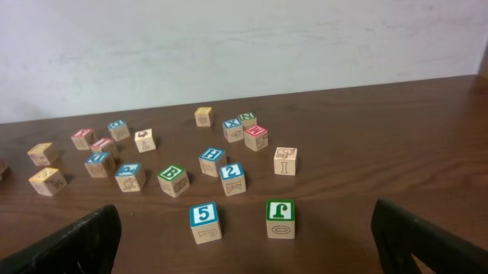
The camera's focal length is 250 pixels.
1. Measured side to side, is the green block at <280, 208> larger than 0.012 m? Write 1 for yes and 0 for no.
1
